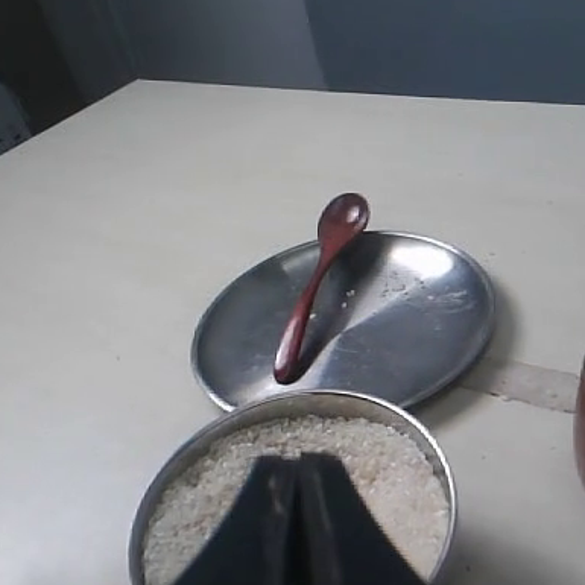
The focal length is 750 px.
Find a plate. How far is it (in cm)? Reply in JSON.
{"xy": [401, 319], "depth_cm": 49.7}
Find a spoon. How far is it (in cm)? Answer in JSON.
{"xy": [344, 218], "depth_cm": 56.9}
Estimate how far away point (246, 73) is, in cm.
164.9
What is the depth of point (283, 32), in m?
1.49
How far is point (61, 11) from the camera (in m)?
2.08
